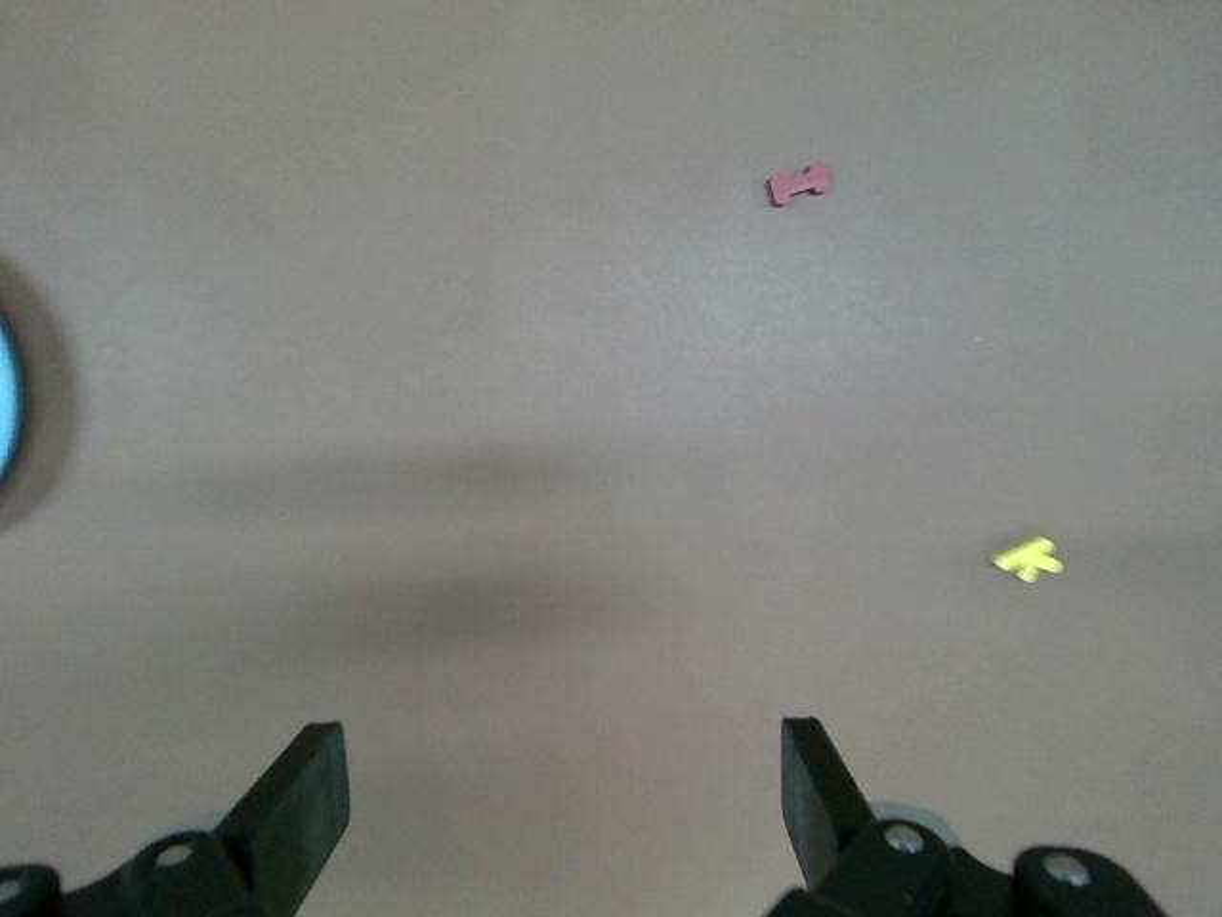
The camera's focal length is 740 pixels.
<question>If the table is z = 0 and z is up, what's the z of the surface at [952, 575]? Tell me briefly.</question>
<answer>It's 0 cm up.</answer>
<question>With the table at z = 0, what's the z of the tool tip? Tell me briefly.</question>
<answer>I'd estimate 28 cm.</answer>
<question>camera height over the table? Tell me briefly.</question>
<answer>The camera is at 43 cm.</answer>
